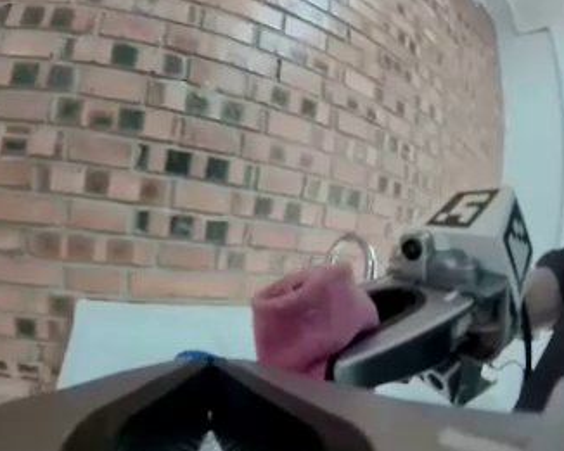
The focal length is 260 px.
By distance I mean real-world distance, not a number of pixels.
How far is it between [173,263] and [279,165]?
1.007ft

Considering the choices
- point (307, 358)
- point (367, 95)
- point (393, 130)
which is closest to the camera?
point (307, 358)

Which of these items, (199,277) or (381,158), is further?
(381,158)

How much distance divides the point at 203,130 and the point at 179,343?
1.344ft

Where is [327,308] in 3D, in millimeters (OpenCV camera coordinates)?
(24, 40, 129)

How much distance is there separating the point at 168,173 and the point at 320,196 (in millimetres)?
362

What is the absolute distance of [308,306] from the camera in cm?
12.4

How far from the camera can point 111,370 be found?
0.306 metres

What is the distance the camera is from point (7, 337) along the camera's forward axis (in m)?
0.304

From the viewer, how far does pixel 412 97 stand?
0.804 m

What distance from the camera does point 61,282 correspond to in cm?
36.0

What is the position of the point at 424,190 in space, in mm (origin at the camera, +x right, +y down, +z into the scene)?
(496, -118, 902)

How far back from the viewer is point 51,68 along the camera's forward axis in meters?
0.295

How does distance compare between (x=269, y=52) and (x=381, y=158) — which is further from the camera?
(x=381, y=158)

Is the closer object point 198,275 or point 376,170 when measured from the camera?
point 198,275

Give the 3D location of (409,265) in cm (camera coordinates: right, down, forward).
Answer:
(10.4, 3.1, 21.3)

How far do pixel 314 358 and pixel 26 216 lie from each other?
0.496 meters

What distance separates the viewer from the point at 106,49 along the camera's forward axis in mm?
343

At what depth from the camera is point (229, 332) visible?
503 millimetres

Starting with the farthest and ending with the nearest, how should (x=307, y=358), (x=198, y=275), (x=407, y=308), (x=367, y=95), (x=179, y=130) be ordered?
1. (x=367, y=95)
2. (x=198, y=275)
3. (x=179, y=130)
4. (x=407, y=308)
5. (x=307, y=358)

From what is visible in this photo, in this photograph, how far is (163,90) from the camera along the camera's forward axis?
414mm

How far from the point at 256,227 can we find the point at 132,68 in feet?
1.321

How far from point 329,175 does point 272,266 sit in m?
0.261
